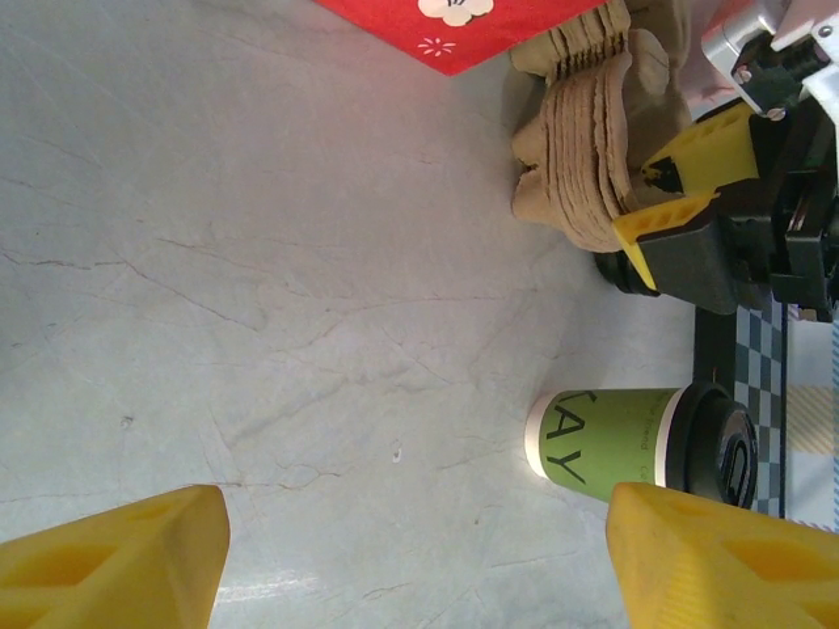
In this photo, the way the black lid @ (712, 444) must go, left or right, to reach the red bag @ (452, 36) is left.
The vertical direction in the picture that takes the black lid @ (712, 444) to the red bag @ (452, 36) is up.
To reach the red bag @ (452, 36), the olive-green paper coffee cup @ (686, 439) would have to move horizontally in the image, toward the left.
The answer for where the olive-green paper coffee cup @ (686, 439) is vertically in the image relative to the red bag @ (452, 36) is down.
